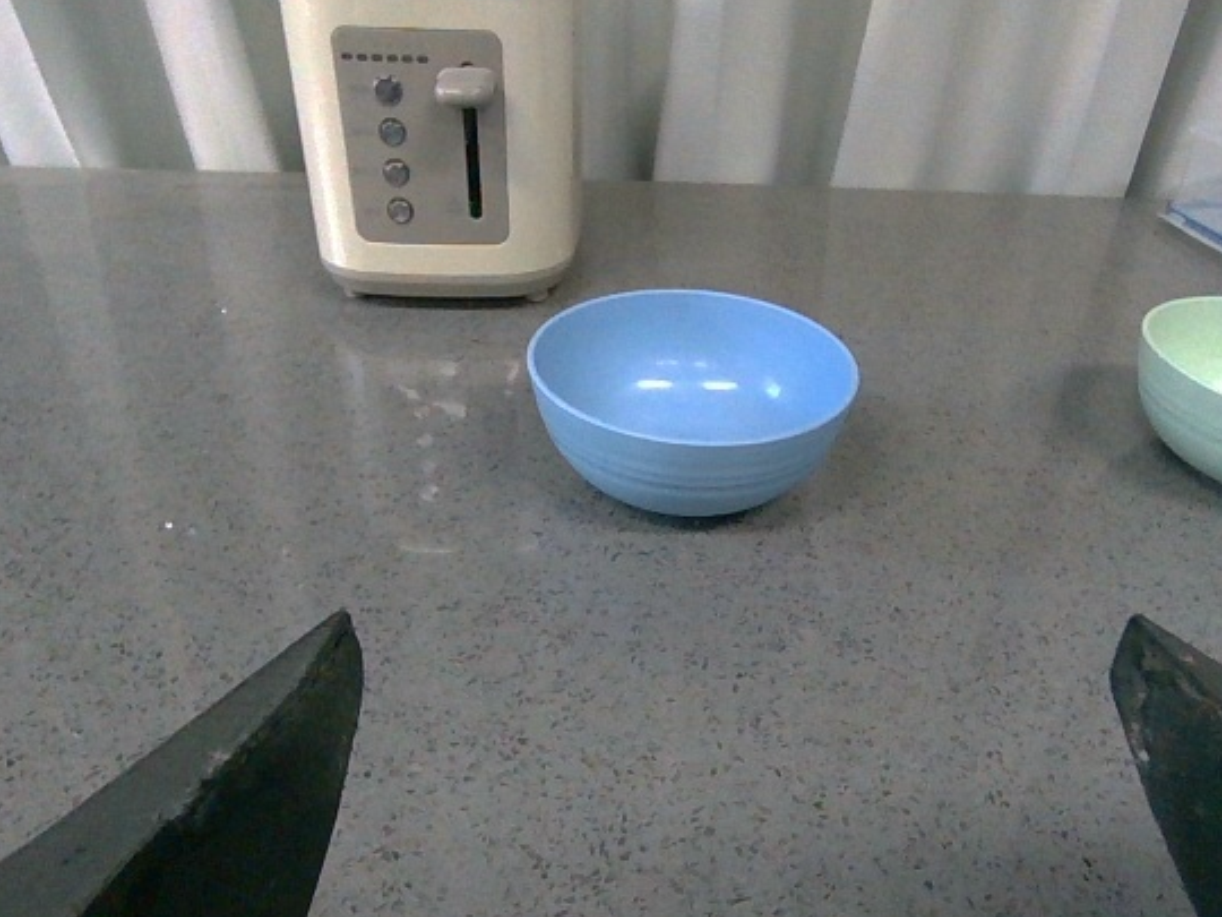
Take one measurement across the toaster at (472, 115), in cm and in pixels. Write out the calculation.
Actual size ≈ 14.7 cm
Edges: (298, 117), (577, 114)
Size in the image = sqrt((577 - 298)^2 + (117 - 114)^2) = 279 px
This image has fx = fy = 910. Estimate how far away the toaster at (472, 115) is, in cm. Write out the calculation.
Depth = focal length * actual size / size in the image = 910 * 14.7 / 279 = 47.9 cm
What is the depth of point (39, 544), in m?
0.34
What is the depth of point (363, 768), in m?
0.26
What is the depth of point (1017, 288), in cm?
60.9
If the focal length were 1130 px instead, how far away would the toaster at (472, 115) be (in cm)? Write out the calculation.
Depth = focal length * actual size / size in the image = 1130 * 14.7 / 279 = 59.5 cm
